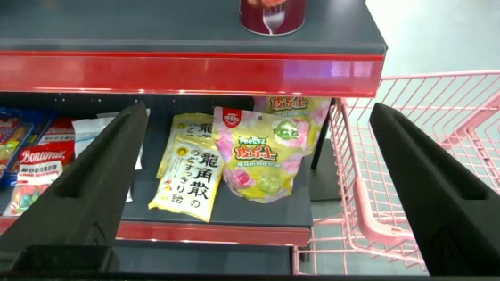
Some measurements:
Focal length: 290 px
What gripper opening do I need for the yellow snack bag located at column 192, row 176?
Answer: 0.117 m
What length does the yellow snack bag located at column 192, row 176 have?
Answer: 0.182 m
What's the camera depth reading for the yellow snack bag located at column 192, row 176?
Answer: 0.632 m
